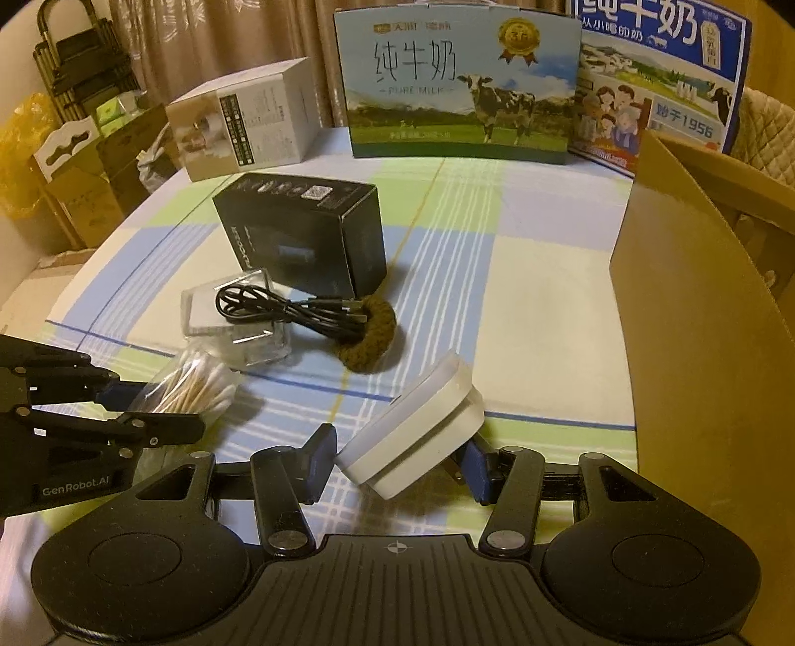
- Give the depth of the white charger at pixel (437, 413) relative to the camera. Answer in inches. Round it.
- 5 in
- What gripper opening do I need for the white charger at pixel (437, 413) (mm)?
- 27 mm
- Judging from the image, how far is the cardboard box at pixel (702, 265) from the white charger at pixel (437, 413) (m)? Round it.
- 0.14 m
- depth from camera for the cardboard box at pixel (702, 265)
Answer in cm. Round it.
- 12 cm
